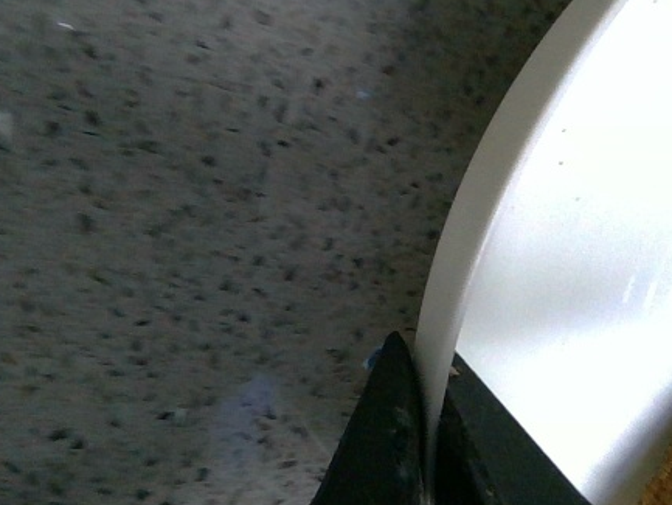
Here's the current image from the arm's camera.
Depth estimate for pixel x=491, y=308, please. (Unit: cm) Approximately 10.9 cm.
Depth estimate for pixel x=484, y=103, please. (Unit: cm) Approximately 12.1 cm.
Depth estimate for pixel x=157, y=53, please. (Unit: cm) Approximately 9.5 cm.
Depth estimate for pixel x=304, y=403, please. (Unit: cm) Approximately 11.9 cm.
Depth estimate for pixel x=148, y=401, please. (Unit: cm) Approximately 10.6 cm.
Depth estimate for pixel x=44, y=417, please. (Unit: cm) Approximately 9.9 cm.
